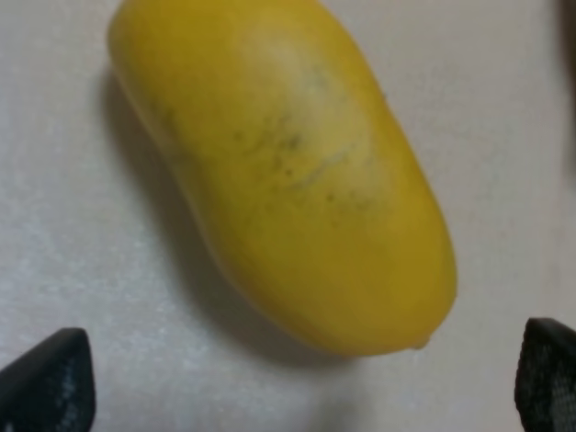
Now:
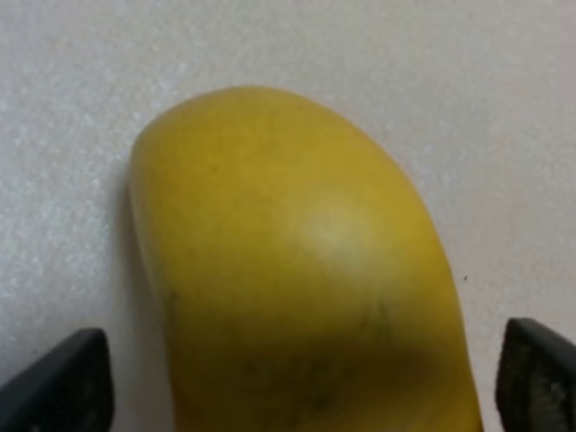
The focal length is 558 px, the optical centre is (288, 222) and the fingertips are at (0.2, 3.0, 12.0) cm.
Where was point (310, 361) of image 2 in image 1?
[277, 117]
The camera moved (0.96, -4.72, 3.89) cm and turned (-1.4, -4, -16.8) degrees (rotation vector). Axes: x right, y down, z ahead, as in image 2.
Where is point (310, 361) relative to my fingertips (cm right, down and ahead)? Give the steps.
Match in image 1: (277, 117)
Lens distortion: small
Without the rotation = (277, 117) rotated by (1.4, 4, 16.8) degrees = (349, 110)
Shift in y = 110 − 361 = -251 px
Pixels from centre = 110 − 222 = -112 px
Depth = (focal length × move down − pixels from centre × move ahead) ÷ shift = (558 × (-4.72) − (-112) × 3.89) ÷ (-251) = (-2633.76 − (-435.68)) ÷ (-251) = -2198.08 ÷ (-251) = 8.8 cm
Right of the camera = (x − centre x) × depth ÷ focal length = (310 − 288) × 8.8 ÷ 558 = 0.3 cm
Down from the camera = (y − centre y) × depth ÷ focal length = (361 − 222) × 8.8 ÷ 558 = 2.2 cm
Offset = (right, down, depth) − fingertips = (0.3, 2.2, 8.8) − (0.2, 3.0, 12.0) = (0.1, -0.8, -3.2) cm
Between the fingers? no
